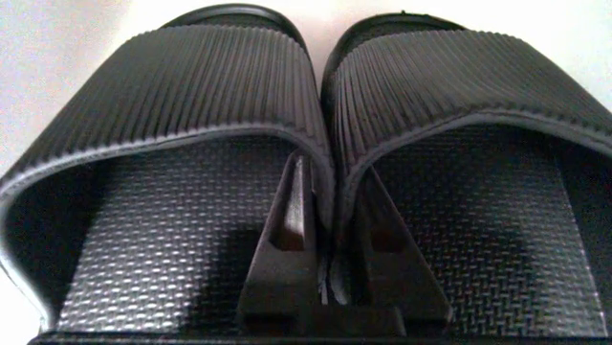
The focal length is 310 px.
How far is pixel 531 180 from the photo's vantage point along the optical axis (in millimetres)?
164

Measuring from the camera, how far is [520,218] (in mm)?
160

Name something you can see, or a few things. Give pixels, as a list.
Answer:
- black slippers (190, 125)

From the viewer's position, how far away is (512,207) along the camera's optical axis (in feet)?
0.53

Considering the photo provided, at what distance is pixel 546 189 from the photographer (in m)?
0.17

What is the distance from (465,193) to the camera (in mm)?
158

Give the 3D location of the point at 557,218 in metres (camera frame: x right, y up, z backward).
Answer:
(0.133, -0.024, -0.162)

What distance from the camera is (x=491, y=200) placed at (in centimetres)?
16.1

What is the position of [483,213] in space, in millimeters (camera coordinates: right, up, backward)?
(91, -21, -158)

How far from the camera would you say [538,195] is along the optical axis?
6.49 inches

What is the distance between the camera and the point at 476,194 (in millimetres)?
160
